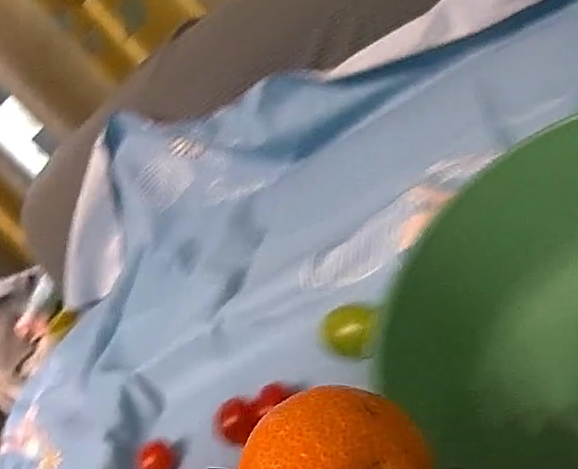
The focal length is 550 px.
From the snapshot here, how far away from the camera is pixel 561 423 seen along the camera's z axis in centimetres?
19.6

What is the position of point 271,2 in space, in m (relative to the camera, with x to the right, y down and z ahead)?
(-0.025, -0.284, 0.627)

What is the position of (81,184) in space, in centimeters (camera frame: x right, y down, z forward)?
(-29.6, -8.1, 75.2)

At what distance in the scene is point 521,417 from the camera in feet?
0.680

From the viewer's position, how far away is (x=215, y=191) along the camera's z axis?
678mm

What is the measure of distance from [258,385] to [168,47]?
533mm

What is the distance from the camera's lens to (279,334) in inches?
15.17

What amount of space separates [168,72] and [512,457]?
0.625 m

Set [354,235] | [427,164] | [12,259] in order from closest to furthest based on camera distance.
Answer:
[354,235] → [427,164] → [12,259]

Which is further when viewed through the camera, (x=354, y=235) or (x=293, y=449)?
(x=354, y=235)

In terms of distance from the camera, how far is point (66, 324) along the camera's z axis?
0.863 metres

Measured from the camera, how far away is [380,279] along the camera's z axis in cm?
34.9

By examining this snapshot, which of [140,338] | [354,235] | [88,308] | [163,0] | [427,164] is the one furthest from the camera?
[163,0]

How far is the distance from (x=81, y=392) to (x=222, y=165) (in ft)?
1.035

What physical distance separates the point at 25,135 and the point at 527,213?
1.268 metres

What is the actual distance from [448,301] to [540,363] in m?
0.052

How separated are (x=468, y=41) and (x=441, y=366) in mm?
435

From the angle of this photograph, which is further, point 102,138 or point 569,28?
point 102,138

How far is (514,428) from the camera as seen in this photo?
204mm

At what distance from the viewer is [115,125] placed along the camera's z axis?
683 mm

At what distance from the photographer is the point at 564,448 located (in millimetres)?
188

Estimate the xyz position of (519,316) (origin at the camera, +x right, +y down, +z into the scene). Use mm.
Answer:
(107, 36, 238)

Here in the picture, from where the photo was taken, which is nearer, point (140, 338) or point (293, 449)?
point (293, 449)
